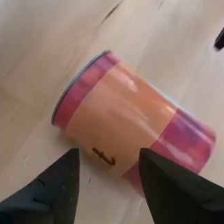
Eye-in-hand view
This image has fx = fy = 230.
Are my fingertips within 6 centimeters of the can at column 136, row 127? Yes or no?

yes

